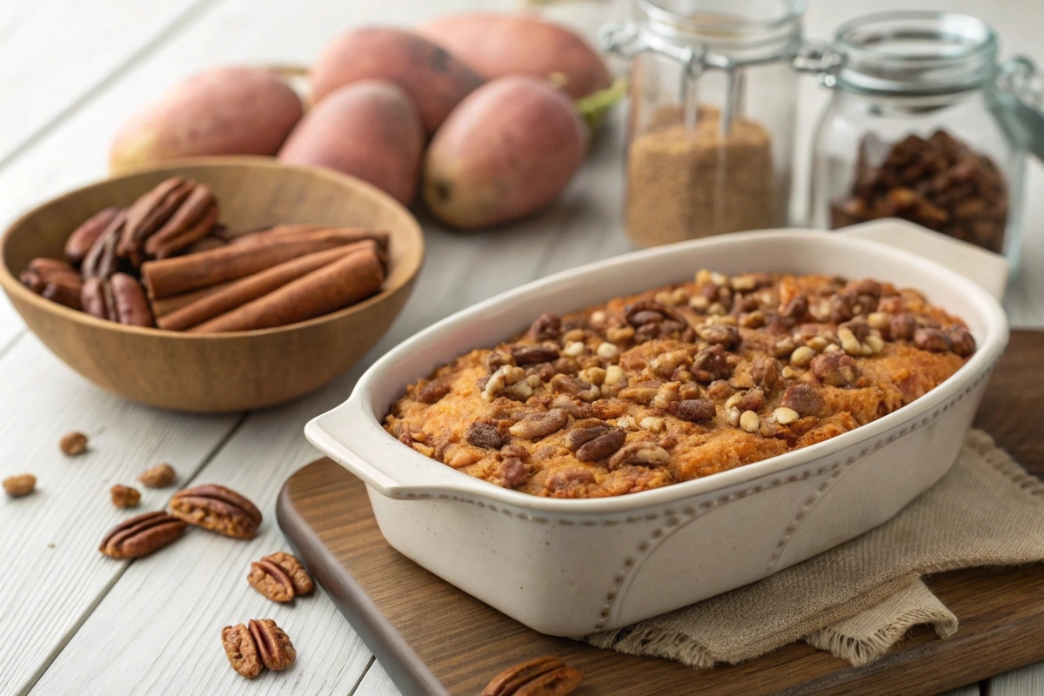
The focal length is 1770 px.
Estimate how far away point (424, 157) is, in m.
0.890
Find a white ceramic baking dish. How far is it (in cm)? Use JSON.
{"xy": [670, 519], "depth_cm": 56.4}
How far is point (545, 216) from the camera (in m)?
0.918
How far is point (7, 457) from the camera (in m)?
0.713
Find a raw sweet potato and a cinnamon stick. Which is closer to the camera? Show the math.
Raw sweet potato: pixel (209, 119), depth: about 87.2 cm
Cinnamon stick: pixel (244, 259), depth: about 73.0 cm
Comparison: 73.0 < 87.2
Closer to the camera: cinnamon stick
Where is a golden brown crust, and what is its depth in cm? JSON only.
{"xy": [682, 383], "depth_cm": 62.6}
